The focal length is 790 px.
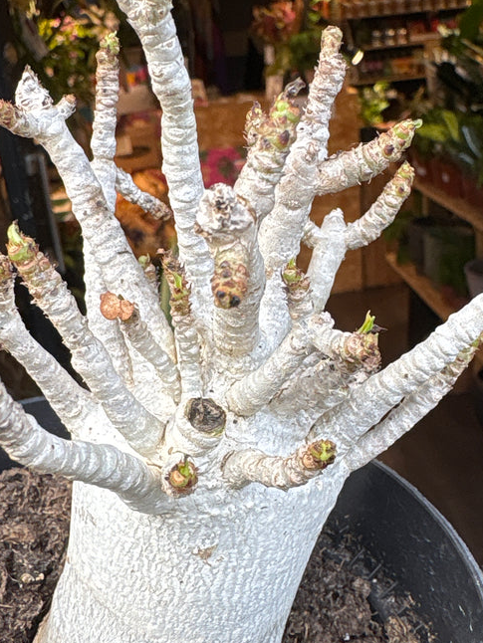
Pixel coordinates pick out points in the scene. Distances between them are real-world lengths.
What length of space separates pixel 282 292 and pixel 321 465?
243 mm

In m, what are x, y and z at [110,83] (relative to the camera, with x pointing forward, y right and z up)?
(0.64, -0.11, 0.19)

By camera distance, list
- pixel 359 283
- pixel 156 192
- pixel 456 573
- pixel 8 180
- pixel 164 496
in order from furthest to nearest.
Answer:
1. pixel 359 283
2. pixel 156 192
3. pixel 8 180
4. pixel 456 573
5. pixel 164 496

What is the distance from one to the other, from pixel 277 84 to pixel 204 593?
2262mm

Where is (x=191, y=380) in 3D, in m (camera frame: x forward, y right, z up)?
(0.55, -0.03, -0.04)

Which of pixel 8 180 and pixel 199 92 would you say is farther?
pixel 199 92

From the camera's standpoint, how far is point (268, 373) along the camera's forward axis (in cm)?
50

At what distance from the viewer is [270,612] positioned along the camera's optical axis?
2.14ft

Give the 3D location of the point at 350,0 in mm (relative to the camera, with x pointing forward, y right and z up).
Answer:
(3633, 495, 1461)

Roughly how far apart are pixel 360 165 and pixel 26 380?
1147mm

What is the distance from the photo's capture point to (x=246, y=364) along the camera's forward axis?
0.56 meters

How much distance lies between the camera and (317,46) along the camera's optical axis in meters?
2.70

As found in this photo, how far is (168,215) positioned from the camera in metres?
0.77

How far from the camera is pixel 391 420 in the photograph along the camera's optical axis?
0.64 meters

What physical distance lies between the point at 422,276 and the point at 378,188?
2.14ft

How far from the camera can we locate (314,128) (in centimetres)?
60

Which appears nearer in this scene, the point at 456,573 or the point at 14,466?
the point at 456,573

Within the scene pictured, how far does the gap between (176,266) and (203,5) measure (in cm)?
212

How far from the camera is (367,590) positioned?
30.9 inches

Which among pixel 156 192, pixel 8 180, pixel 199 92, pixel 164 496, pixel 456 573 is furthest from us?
pixel 199 92

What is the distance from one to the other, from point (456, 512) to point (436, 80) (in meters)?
1.38

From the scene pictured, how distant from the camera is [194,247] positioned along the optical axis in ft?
1.82
